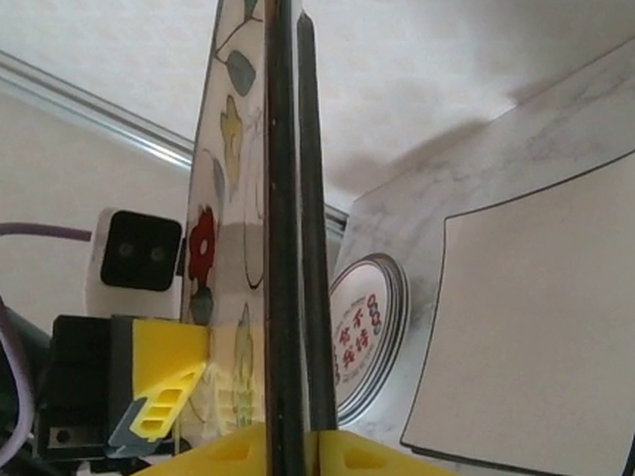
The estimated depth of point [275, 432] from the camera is 7 cm.
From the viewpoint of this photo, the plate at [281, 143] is 8 cm away.
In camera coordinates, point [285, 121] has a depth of 8 cm.
